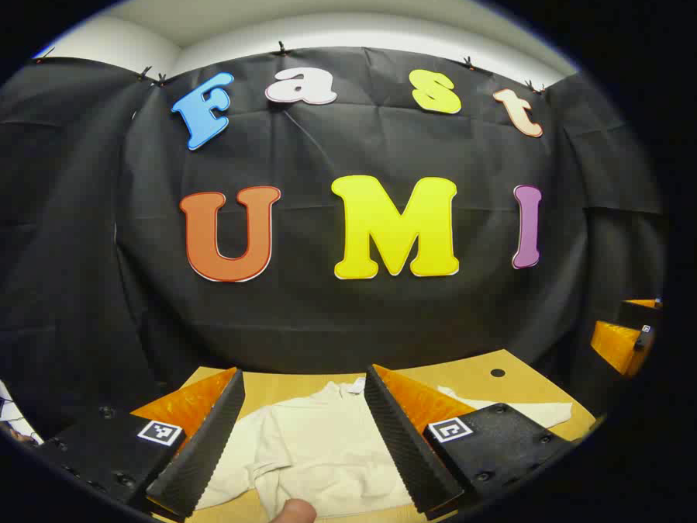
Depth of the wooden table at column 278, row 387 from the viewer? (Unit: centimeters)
about 57.3 centimeters

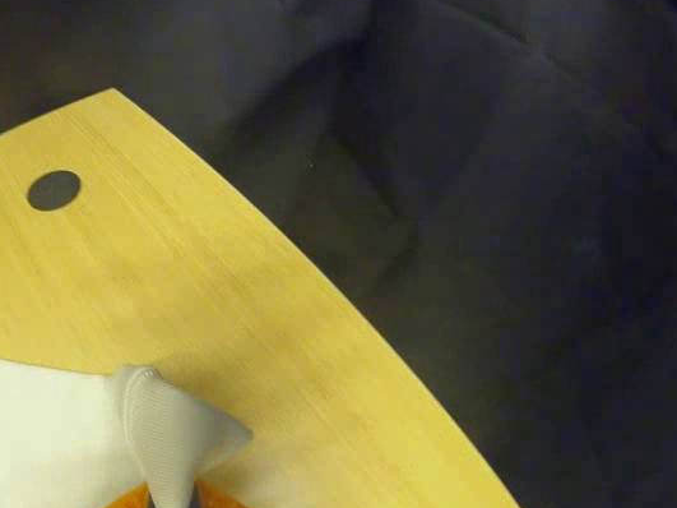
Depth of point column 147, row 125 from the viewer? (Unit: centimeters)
about 39.6 centimeters

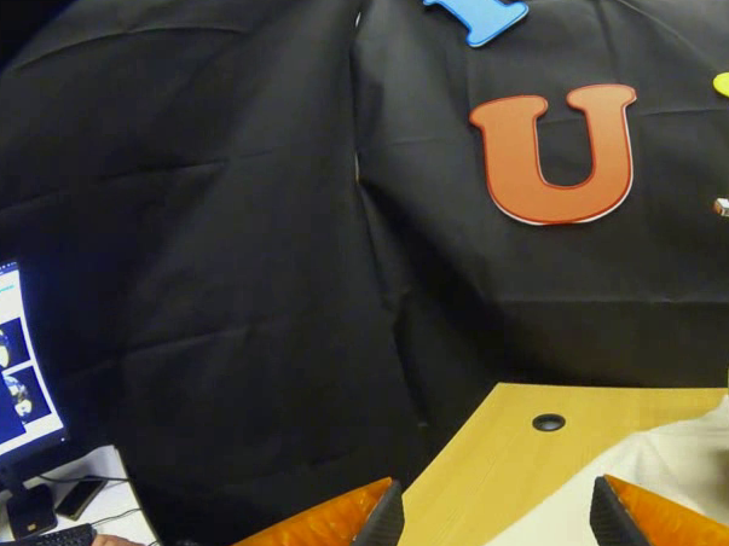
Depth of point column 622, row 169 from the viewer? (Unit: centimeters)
about 50.8 centimeters

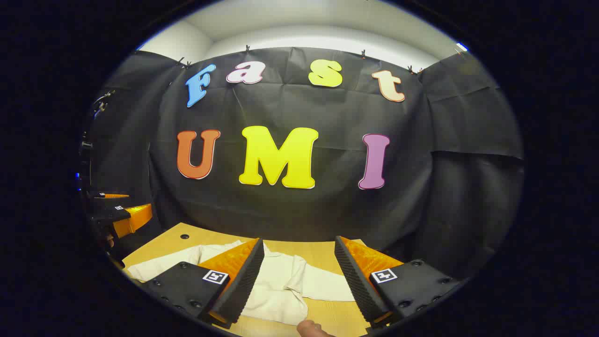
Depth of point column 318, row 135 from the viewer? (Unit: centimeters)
about 68.7 centimeters

